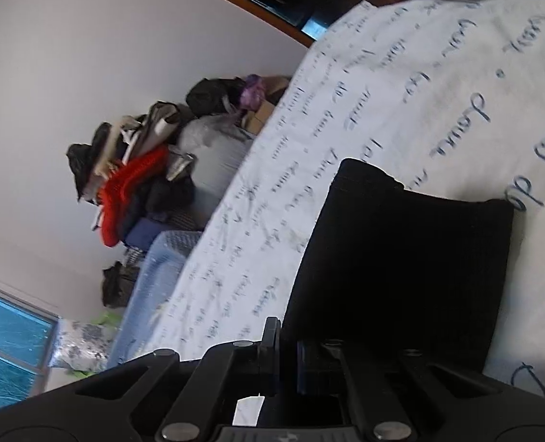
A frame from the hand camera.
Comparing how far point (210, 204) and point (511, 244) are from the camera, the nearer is point (511, 244).
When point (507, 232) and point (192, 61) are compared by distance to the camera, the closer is point (507, 232).
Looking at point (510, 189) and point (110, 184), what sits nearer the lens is point (510, 189).
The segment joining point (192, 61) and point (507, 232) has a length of 2.45 metres.
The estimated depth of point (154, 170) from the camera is 1.96 metres.
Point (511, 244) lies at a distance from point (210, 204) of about 1.85 metres.
